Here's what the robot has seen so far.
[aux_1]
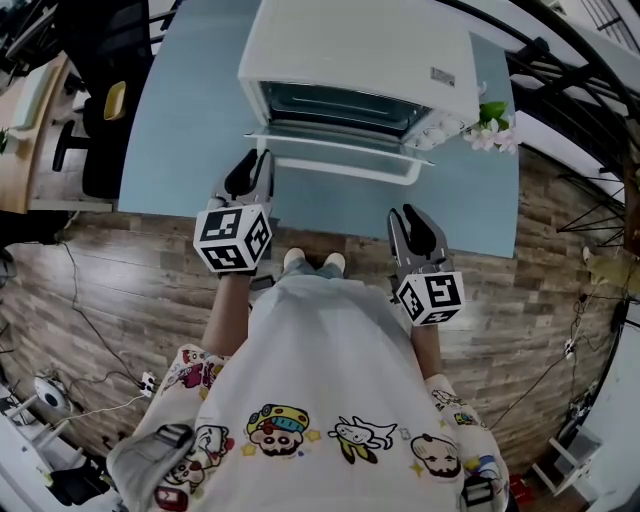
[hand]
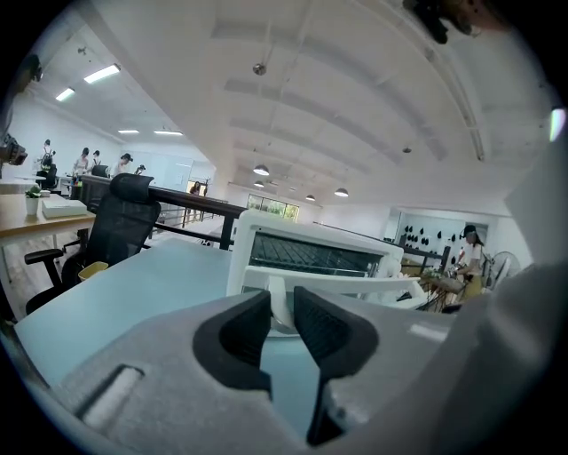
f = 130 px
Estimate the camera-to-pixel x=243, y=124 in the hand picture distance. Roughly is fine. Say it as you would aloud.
Three hundred thirty-seven centimetres

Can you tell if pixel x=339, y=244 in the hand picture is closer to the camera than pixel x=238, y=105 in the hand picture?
Yes

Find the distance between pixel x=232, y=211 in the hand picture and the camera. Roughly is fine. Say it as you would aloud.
Seventy-eight centimetres

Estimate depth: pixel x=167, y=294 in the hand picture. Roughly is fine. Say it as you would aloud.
Twenty-seven centimetres

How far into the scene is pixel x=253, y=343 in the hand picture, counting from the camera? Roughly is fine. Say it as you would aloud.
Eight centimetres

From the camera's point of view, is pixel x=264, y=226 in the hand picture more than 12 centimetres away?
Yes

